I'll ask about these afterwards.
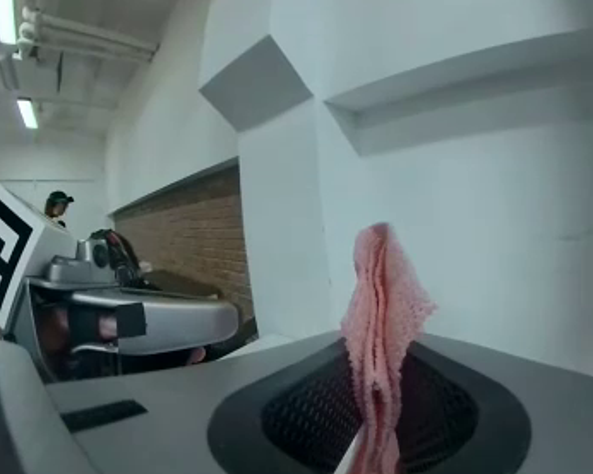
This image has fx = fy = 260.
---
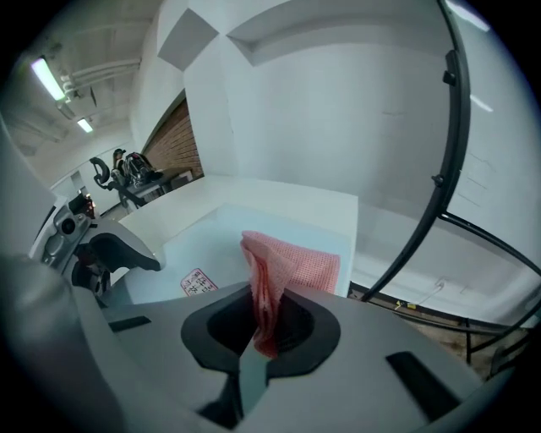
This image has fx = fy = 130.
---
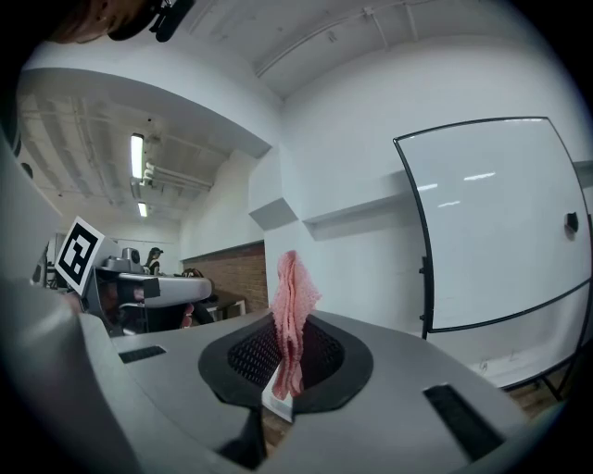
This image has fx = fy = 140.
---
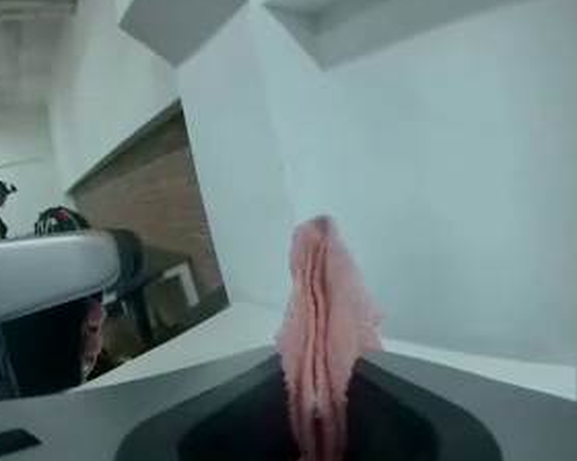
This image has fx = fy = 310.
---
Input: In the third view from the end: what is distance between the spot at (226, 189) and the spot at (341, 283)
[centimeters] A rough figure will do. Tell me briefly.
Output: Approximately 49 centimeters.
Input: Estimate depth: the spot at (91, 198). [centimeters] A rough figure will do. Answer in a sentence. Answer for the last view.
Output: It's roughly 324 centimeters from the lens.
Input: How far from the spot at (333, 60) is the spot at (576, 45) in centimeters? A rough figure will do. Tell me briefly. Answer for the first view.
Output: Around 61 centimeters, point to point.
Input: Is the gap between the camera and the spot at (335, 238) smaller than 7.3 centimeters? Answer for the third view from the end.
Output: no
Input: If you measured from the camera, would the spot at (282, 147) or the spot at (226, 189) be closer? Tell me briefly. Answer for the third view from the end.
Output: Looks like the spot at (226, 189).
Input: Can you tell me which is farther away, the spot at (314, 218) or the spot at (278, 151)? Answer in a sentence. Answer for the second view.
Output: My answer is the spot at (278, 151).
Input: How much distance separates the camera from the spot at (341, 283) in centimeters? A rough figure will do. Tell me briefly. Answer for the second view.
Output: 12 centimeters, roughly.
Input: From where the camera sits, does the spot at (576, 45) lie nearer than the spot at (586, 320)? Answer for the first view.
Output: yes
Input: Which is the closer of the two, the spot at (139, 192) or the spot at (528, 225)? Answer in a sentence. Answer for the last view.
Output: The spot at (528, 225) is nearer.
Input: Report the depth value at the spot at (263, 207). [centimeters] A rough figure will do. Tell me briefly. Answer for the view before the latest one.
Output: 102 centimeters, roughly.
